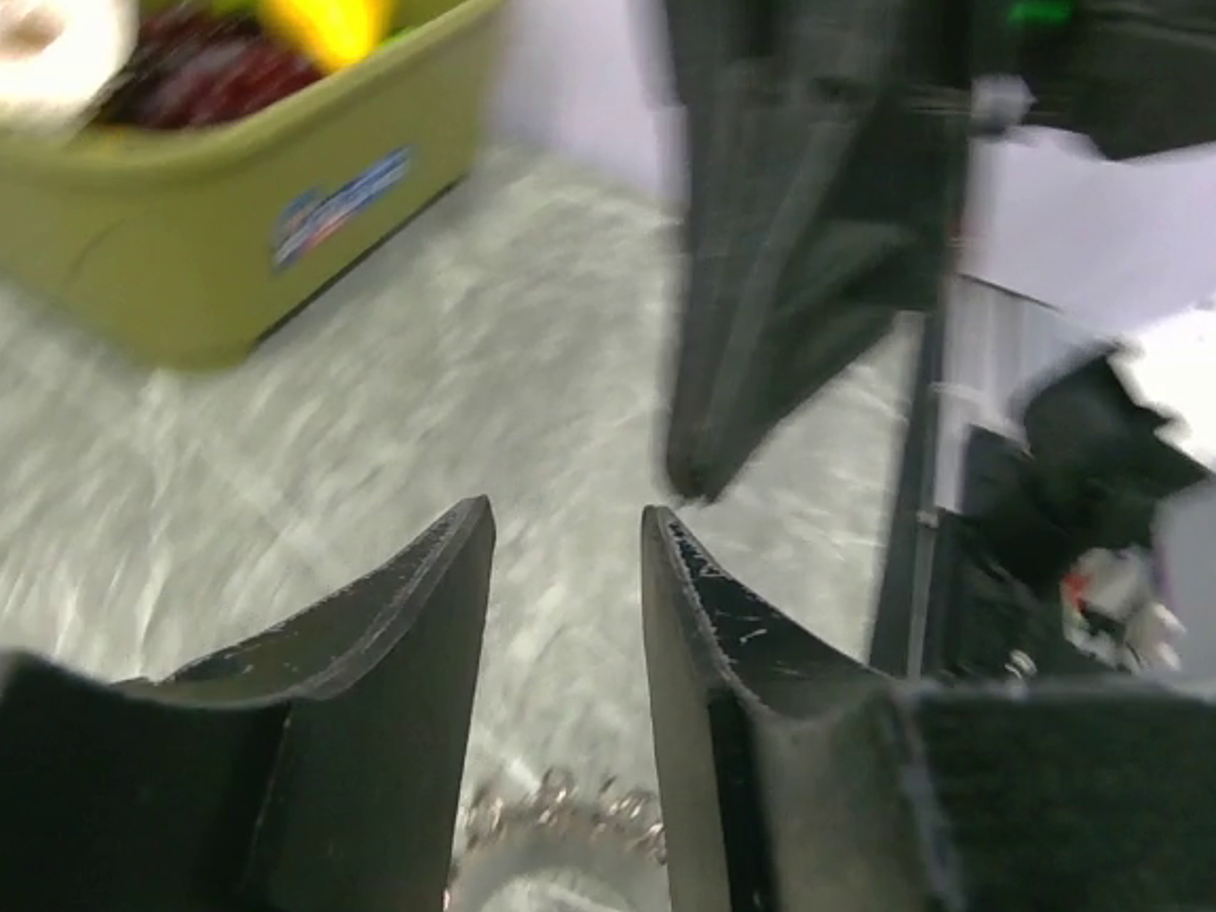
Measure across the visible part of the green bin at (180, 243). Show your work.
Real size ≈ 32.7 cm
Opposite edges: (7, 271), (501, 26)
Apparent size = √((501 - 7)² + (271 - 26)²) = 551 px
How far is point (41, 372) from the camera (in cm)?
46.3
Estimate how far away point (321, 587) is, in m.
0.417
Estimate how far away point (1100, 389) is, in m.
0.418
